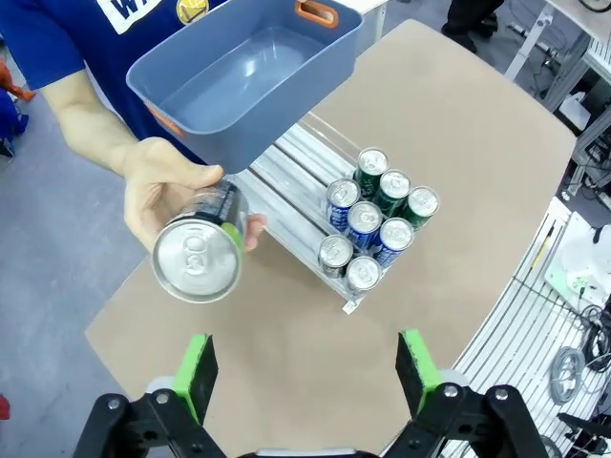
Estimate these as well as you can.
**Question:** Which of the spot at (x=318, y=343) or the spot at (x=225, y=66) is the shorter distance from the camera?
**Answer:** the spot at (x=225, y=66)

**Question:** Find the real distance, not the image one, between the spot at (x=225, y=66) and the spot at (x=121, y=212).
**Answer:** 149 centimetres

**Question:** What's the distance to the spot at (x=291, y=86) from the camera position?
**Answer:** 35 centimetres

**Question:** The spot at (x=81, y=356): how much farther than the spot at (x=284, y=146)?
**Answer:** 72 centimetres

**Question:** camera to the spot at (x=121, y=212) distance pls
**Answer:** 166 centimetres

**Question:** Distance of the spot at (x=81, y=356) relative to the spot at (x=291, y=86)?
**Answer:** 178 centimetres

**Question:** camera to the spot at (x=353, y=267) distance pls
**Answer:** 51 centimetres

